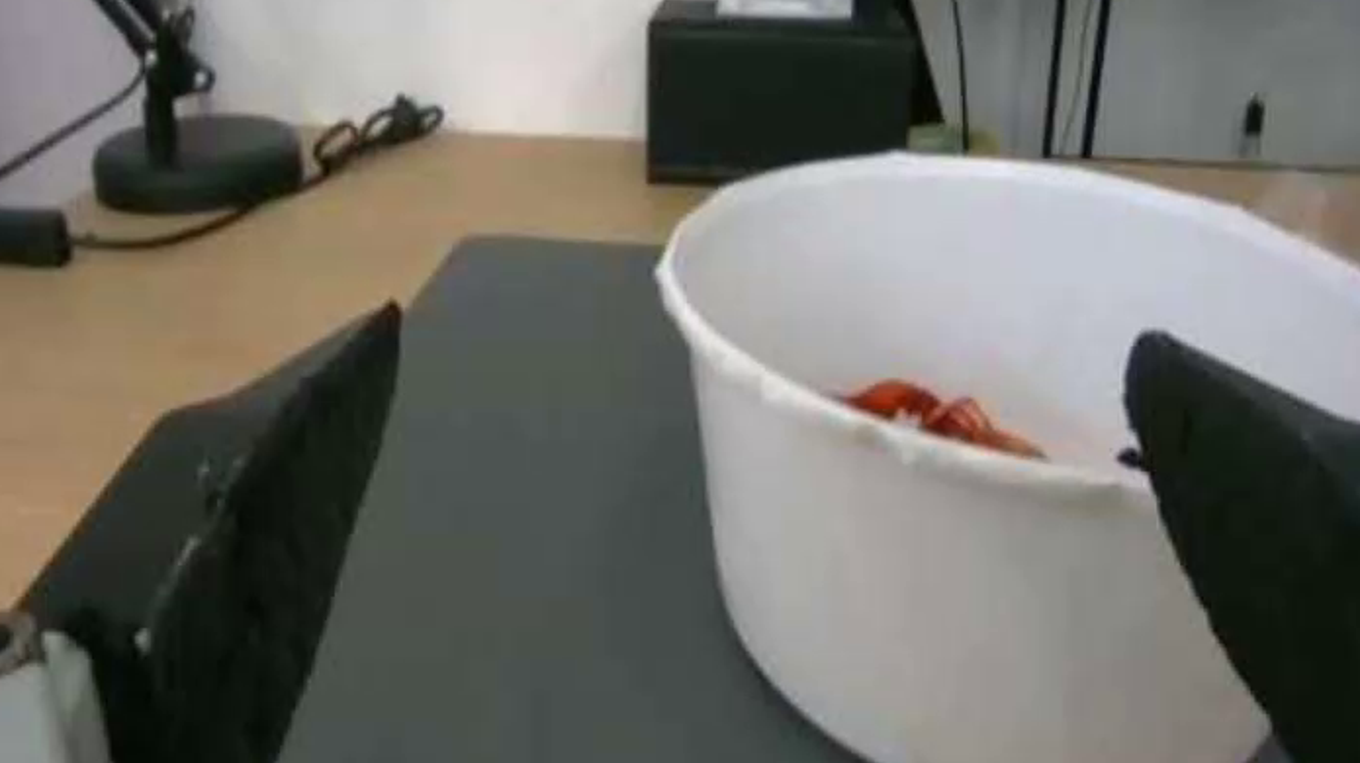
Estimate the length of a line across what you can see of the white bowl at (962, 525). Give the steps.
Physical size: about 21.7 cm
Endpoints: (851, 748), (1133, 185)
Size in pixels = sqrt((1133 - 851)^2 + (748 - 185)^2) = 630 px
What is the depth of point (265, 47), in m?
0.86
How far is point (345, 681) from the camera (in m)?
0.30
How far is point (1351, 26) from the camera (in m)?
2.81
